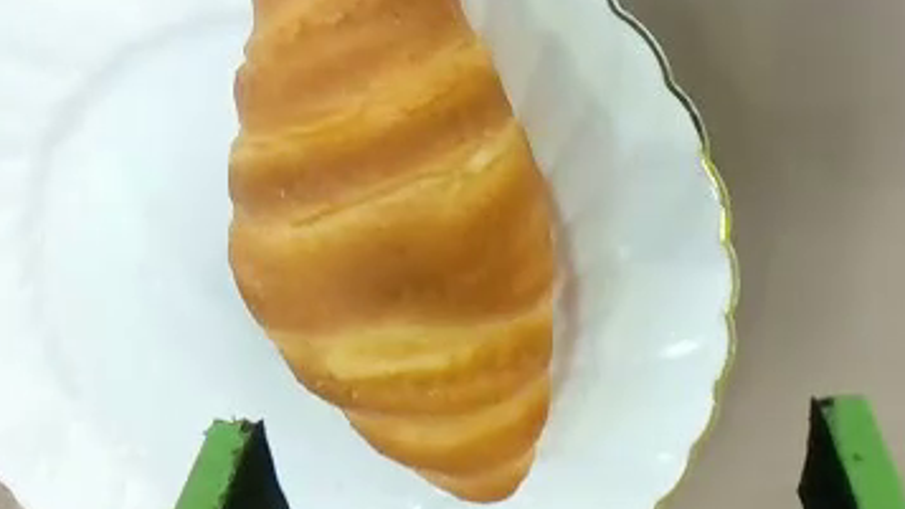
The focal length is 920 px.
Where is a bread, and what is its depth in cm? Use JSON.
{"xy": [391, 221], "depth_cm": 17.1}
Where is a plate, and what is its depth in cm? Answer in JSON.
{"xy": [29, 241], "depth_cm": 22.4}
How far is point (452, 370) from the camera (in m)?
0.18
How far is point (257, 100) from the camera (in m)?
0.17
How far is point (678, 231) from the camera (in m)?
0.21
